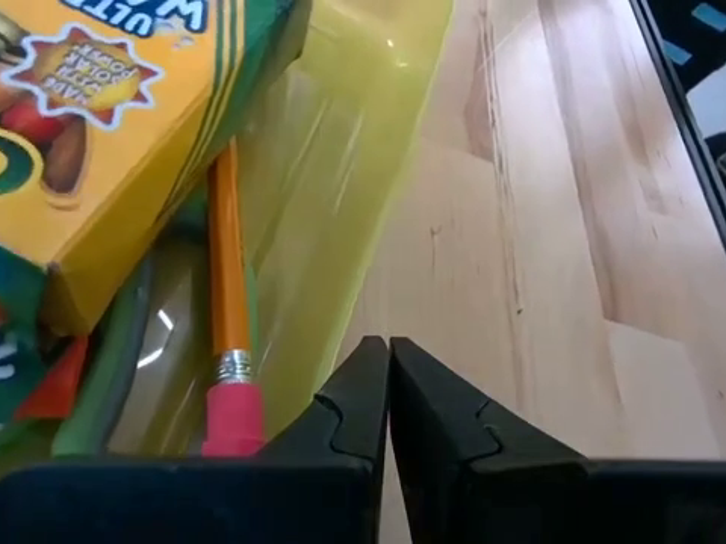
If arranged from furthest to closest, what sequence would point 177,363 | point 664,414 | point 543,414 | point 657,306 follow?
point 657,306
point 664,414
point 543,414
point 177,363

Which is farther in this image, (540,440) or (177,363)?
(177,363)

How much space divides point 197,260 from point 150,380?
0.032 metres

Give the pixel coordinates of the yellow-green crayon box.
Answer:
(31, 138)

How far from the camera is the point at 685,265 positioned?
0.221m

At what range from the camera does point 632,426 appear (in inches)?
6.41

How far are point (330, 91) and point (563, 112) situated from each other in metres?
0.129

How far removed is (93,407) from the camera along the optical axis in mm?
94

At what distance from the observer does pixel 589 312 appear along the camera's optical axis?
178 mm

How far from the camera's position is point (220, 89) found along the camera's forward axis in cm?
10.1

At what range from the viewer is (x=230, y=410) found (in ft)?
0.319

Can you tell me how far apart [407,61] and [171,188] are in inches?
5.42

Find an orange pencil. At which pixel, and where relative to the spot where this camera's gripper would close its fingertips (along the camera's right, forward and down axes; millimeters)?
(227, 257), offset (-39, 6, -23)

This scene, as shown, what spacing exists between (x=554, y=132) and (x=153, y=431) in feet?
0.676

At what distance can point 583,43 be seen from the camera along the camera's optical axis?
0.966 feet

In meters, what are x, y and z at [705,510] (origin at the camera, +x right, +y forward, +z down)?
(0.025, 0.036, 0.018)

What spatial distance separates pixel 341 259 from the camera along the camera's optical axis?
14.5 centimetres

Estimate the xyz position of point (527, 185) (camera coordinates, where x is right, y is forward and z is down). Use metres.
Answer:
(0.066, 0.198, -0.035)

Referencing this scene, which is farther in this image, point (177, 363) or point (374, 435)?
point (177, 363)
